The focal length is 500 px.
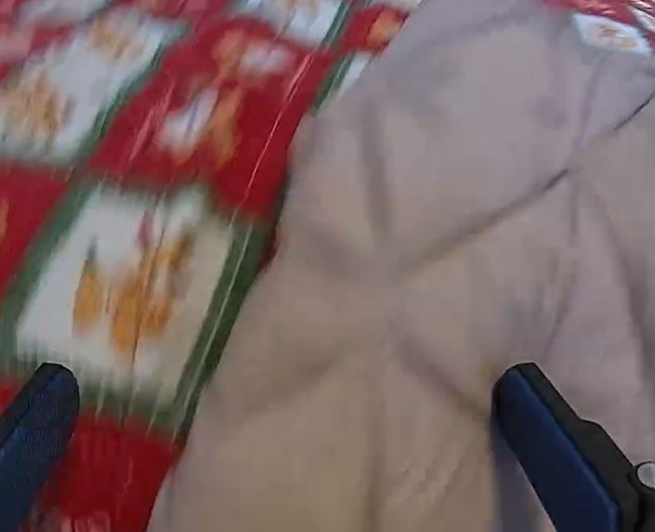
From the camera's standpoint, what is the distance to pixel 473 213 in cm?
14.4

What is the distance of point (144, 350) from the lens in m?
0.146

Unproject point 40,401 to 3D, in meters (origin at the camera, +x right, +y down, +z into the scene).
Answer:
(-0.059, 0.030, 0.089)

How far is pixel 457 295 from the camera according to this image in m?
0.129

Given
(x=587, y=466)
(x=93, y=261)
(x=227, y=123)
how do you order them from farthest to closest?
(x=227, y=123)
(x=93, y=261)
(x=587, y=466)

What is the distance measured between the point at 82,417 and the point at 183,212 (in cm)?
8.8

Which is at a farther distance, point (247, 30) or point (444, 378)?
point (247, 30)

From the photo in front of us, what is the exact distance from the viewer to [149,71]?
25.0cm

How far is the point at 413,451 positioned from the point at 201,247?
106 millimetres

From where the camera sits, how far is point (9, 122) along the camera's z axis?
21.0cm

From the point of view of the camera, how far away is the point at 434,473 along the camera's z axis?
104 mm

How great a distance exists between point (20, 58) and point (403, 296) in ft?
0.939

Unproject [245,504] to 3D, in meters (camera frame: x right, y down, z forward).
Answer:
(-0.016, 0.051, 0.097)

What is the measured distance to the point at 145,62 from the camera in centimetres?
25.5

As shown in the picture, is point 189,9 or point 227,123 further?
point 189,9

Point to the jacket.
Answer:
[527,280]

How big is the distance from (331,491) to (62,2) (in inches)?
16.13

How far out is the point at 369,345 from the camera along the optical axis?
0.395 ft
